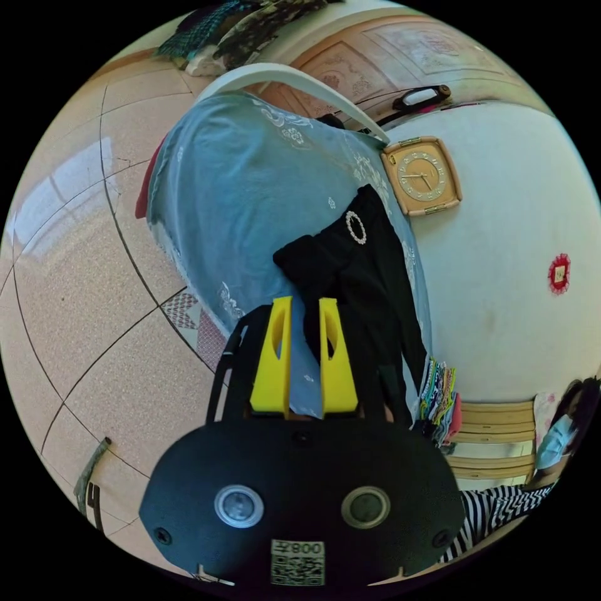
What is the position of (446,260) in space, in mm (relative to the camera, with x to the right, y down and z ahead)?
(984, -304, 950)

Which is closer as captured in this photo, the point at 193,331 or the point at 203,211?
the point at 203,211

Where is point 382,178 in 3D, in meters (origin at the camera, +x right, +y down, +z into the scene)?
(0.384, -0.619, 0.677)

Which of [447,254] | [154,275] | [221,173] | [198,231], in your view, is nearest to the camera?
[221,173]

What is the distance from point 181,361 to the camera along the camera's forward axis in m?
0.678

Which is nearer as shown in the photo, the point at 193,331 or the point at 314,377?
the point at 314,377

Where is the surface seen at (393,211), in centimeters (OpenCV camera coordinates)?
(42.1, -43.5, 69.5)

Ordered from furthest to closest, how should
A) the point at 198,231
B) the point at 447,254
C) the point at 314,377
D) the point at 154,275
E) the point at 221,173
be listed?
1. the point at 447,254
2. the point at 154,275
3. the point at 314,377
4. the point at 198,231
5. the point at 221,173

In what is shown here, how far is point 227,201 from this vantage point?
0.216m

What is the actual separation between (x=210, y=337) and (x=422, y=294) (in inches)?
50.42

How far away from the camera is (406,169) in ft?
2.425

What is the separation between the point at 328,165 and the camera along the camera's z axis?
1.195 ft

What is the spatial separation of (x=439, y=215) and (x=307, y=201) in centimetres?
106.6

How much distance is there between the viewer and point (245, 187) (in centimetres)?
21.9

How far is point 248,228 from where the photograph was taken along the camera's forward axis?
0.237 metres

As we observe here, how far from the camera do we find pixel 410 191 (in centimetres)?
80.0

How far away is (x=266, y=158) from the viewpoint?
0.763 feet

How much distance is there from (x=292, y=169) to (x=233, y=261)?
209 millimetres

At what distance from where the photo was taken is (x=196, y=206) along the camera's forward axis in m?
0.228

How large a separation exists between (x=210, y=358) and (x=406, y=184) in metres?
1.446

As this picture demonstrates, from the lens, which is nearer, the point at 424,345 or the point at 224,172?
the point at 224,172

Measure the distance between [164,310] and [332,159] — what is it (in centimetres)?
86.4

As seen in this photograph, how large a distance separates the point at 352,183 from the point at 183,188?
45.1cm
